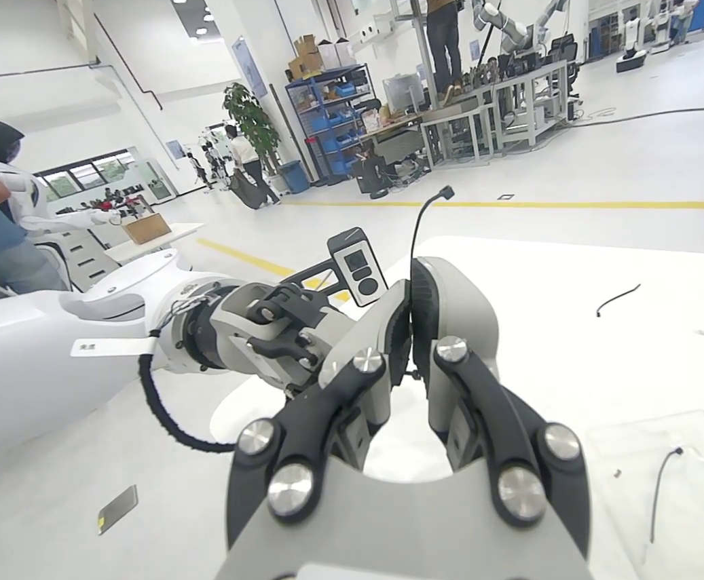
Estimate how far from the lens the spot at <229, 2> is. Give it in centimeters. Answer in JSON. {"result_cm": 406.8}
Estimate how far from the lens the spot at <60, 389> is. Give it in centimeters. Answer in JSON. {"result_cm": 22.1}
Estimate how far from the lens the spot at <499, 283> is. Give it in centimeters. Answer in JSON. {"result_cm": 49.3}
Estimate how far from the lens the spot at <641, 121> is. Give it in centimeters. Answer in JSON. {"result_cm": 275.1}
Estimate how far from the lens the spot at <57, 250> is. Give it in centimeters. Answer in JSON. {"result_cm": 235.1}
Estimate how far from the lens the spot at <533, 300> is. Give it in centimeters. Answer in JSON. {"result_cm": 42.6}
